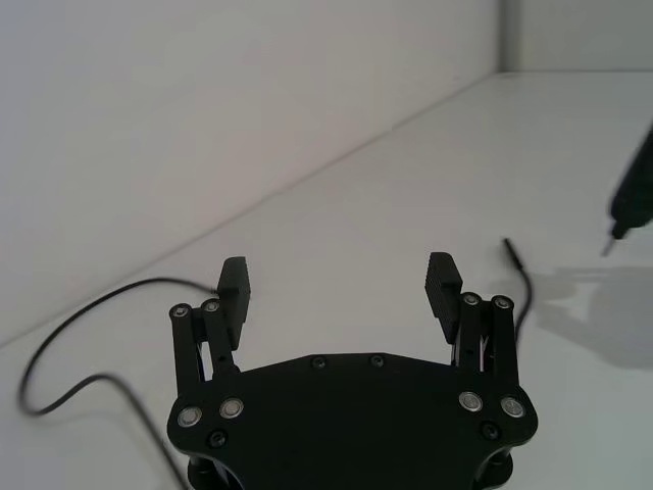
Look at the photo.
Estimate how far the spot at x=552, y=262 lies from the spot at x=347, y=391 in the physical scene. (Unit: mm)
316 mm.

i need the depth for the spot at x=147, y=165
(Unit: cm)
47.0 cm.

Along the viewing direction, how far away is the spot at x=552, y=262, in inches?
13.9 in.

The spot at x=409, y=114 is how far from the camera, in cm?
76.7 cm.

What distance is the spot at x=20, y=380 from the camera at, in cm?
40.1 cm.

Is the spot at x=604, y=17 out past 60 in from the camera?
No.

